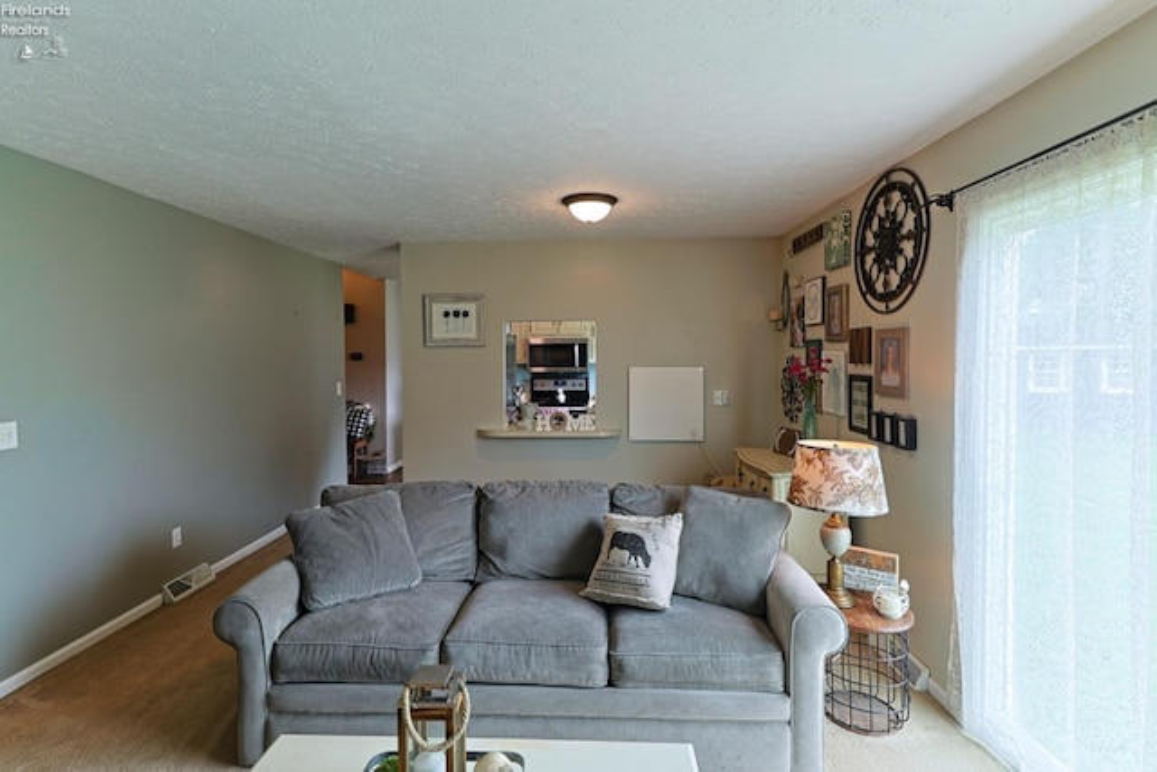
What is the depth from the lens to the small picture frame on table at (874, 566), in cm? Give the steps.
Edges: (843, 570), (900, 570)
Physical size across the view ~ 24.3 cm
Size in the image = 900 - 843 = 57 px
Focal length ~ 600 px
Depth = focal length * physical size / size in the image = 600 * 24.3 / 57 = 255.8 cm
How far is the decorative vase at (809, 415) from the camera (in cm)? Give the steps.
Edges: (809, 396), (809, 439)
Physical size across the view ~ 28.0 cm
Size in the image = 439 - 396 = 43 px
Depth = focal length * physical size / size in the image = 600 * 28.0 / 43 = 390.7 cm
